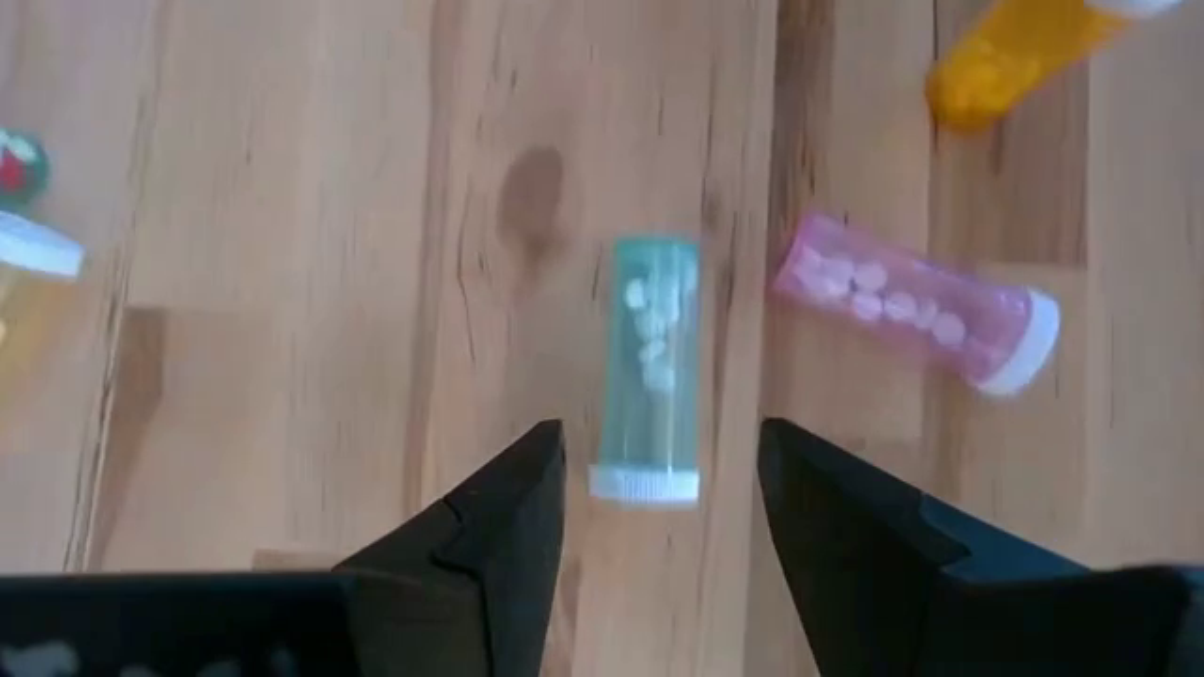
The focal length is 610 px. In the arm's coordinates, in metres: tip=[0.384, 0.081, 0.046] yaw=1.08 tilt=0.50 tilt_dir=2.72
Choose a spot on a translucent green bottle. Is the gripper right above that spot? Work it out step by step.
Translucent green bottle: pixel (646, 469)
Where the gripper would land: (663, 436)
Error right in the image: about -0.005 m
Error up in the image: about -0.008 m
Image right, in the arm's axes = (cos(yaw), sin(yaw)) = (cos(1.08), sin(1.08)) = (0.471, 0.882)
Image up, in the arm's axes = (-sin(yaw), cos(yaw)) = (-0.882, 0.471)
Move = error right * image right + error up * image up = -0.005 * (0.471, 0.882) + (-0.008) * (-0.882, 0.471) = (0.005, -0.008) m
Goal = tip + move = (0.384, 0.081) + (0.005, -0.008) = (0.389, 0.073) m
Length of the move = sqrt(0.005^2 + (-0.008)^2) = 0.009 m
Lined up (within 0.02 m)? 0.009 < 0.02, so yes
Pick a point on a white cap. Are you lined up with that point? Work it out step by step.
White cap: pixel (1018, 373)
Where the gripper would land: (663, 436)
Error right in the image: about 0.082 m
Error up in the image: about 0.014 m
Image right, in the arm's axes = (cos(yaw), sin(yaw)) = (cos(1.08), sin(1.08)) = (0.471, 0.882)
Image up, in the arm's axes = (-sin(yaw), cos(yaw)) = (-0.882, 0.471)
Move = error right * image right + error up * image up = 0.082 * (0.471, 0.882) + 0.014 * (-0.882, 0.471) = (0.026, 0.079) m
Goal = tip + move = (0.384, 0.081) + (0.026, 0.079) = (0.410, 0.160) m
Length of the move = sqrt(0.026^2 + 0.079^2) = 0.083 m
Lined up (within 0.02 m)? 0.083 >= 0.02, so no
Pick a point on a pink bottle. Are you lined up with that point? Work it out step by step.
Pink bottle: pixel (975, 322)
Where the gripper would land: (663, 436)
Error right in the image: about 0.081 m
Error up in the image: about 0.029 m
Image right, in the arm's axes = (cos(yaw), sin(yaw)) = (cos(1.08), sin(1.08)) = (0.471, 0.882)
Image up, in the arm's axes = (-sin(yaw), cos(yaw)) = (-0.882, 0.471)
Move = error right * image right + error up * image up = 0.081 * (0.471, 0.882) + 0.029 * (-0.882, 0.471) = (0.013, 0.085) m
Goal = tip + move = (0.384, 0.081) + (0.013, 0.085) = (0.397, 0.166) m
Length of the move = sqrt(0.013^2 + 0.085^2) = 0.086 m
Lined up (within 0.02 m)? 0.086 >= 0.02, so no
